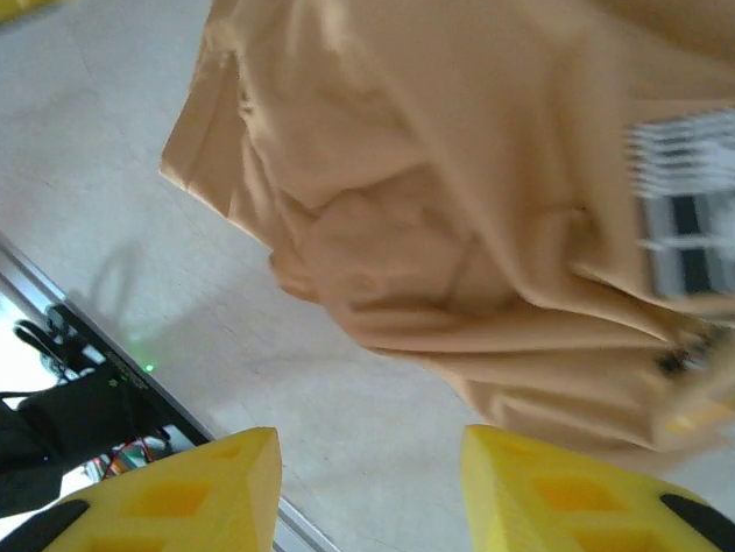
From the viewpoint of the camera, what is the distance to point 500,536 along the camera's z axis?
0.07 metres

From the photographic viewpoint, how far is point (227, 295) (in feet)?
0.96

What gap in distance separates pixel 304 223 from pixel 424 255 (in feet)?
0.20

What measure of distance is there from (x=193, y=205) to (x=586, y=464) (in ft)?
0.90

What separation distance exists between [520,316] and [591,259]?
0.04 metres

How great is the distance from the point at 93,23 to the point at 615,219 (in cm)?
33.6

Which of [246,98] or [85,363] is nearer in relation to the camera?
[246,98]

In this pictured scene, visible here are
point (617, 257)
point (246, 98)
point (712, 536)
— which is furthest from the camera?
point (246, 98)

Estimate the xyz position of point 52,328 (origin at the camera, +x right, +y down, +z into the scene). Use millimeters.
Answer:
(-268, 45, 382)

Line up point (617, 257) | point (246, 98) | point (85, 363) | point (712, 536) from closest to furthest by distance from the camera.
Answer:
1. point (712, 536)
2. point (617, 257)
3. point (246, 98)
4. point (85, 363)

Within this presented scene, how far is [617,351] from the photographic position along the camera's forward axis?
173mm

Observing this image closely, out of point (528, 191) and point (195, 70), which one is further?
point (195, 70)

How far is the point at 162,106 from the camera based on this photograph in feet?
0.94

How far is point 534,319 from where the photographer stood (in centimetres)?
18.0

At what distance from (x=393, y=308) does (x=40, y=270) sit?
35.0 centimetres

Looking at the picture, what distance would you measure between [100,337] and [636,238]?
382 mm

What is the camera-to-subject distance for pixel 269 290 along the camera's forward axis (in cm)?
27.8

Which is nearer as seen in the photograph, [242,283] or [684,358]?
[684,358]

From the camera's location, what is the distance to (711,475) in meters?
0.19

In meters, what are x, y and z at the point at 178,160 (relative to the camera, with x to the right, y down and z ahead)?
(-0.112, -0.069, 0.270)

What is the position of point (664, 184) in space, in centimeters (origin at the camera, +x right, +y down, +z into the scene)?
(9.0, -2.8, 13.9)

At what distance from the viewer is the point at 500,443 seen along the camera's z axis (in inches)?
3.15

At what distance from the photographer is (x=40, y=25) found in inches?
12.65
